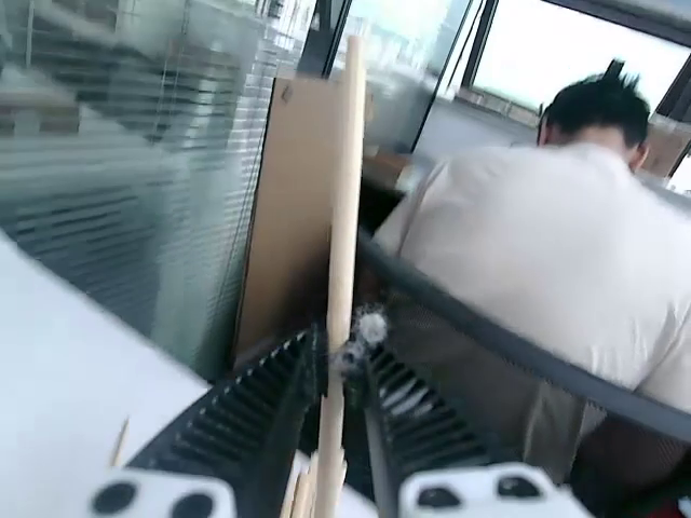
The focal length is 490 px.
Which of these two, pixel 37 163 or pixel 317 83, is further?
pixel 317 83

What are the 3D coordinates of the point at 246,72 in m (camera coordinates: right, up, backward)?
(-0.244, 0.417, -1.092)

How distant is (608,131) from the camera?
746 mm

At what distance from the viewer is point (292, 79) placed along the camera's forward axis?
1095 millimetres

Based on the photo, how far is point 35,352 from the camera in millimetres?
495

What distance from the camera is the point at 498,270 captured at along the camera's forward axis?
659 millimetres

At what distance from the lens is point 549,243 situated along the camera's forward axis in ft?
2.149

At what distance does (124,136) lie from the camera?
0.913 metres

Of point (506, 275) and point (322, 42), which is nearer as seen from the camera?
point (506, 275)

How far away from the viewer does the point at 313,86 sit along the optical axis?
3.827ft

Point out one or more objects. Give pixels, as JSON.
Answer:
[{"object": "wooden chopstick", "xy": [346, 206]}]

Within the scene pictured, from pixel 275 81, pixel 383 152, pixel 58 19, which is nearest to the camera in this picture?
pixel 58 19

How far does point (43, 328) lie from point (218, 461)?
0.540m

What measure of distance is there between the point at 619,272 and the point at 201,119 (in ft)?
2.787

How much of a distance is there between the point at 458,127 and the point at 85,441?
2.188 metres

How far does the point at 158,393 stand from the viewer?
0.500m

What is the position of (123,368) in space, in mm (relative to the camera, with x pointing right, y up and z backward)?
(-244, -115, -514)

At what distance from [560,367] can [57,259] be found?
2.793 feet
